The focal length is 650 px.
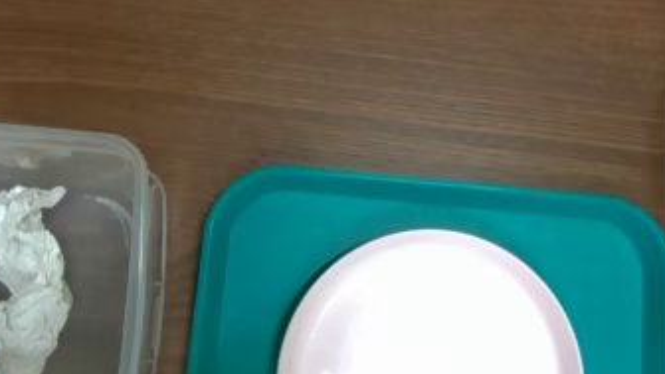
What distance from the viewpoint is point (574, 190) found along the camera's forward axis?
43.5 centimetres

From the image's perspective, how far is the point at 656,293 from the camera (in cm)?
41.7

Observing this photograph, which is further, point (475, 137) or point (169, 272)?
point (475, 137)

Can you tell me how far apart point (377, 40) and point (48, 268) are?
0.833ft

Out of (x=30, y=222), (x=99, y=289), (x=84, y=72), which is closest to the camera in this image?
(x=30, y=222)

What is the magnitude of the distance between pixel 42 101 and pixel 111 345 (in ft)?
0.53

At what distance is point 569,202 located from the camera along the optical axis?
1.374 ft

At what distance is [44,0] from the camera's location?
42.6 centimetres

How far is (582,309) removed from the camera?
1.372 feet

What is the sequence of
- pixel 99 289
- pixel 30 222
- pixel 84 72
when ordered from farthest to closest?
pixel 84 72 → pixel 99 289 → pixel 30 222

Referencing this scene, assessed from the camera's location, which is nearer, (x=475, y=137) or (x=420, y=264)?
(x=420, y=264)

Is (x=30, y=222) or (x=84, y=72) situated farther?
(x=84, y=72)

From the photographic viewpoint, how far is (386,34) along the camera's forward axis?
1.449 feet

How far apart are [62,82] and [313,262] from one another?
0.661ft

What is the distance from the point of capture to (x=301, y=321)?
0.39m

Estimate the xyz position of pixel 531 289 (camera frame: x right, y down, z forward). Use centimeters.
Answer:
(12.4, 6.4, 40.1)

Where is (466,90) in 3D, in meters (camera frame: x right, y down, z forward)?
(0.091, -0.066, 0.440)

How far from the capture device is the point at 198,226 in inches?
16.12

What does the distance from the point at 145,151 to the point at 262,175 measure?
79 millimetres

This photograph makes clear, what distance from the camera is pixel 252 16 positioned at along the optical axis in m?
0.44

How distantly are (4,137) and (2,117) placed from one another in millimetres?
118

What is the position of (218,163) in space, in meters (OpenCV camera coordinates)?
(-0.074, -0.015, 0.418)

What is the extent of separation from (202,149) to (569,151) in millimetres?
246
